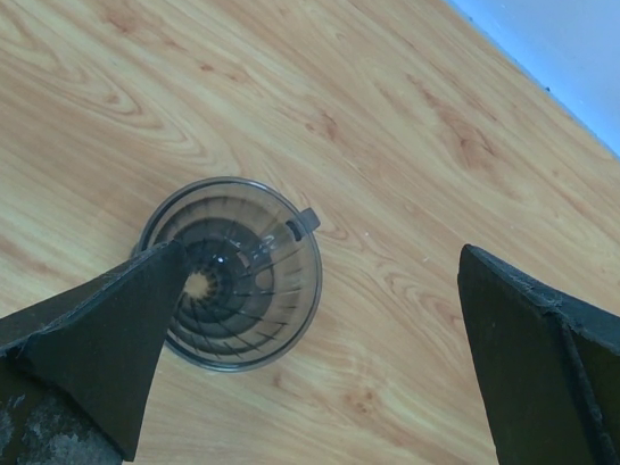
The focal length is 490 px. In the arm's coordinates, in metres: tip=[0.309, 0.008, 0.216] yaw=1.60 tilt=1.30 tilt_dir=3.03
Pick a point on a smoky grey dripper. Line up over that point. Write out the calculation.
Smoky grey dripper: pixel (245, 272)
Going straight down, the gripper lands at: (167, 323)
Gap right in the image ~ 0.040 m
Gap up in the image ~ 0.033 m
Image right, in the arm's axes = (cos(yaw), sin(yaw)) = (cos(1.60), sin(1.60)) = (-0.029, 1.000)
Image up, in the arm's axes = (-sin(yaw), cos(yaw)) = (-1.000, -0.029)
Move = gap right * image right + gap up * image up = 0.040 * (-0.029, 1.000) + 0.033 * (-1.000, -0.029) = (-0.034, 0.039) m
New position = tip + move = (0.309, 0.008) + (-0.034, 0.039) = (0.275, 0.047) m
Distance to move = sqrt((-0.034)**2 + 0.039**2) = 0.052 m
Lined up before the move (within 0.02 m)? 0.052 >= 0.02, so no
